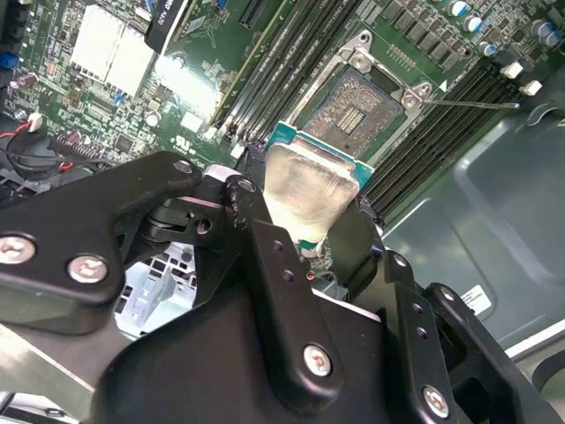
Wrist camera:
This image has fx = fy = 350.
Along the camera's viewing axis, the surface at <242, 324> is 70 mm out.
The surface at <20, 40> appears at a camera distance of 227 mm.
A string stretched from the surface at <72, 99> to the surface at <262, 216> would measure 223 mm.
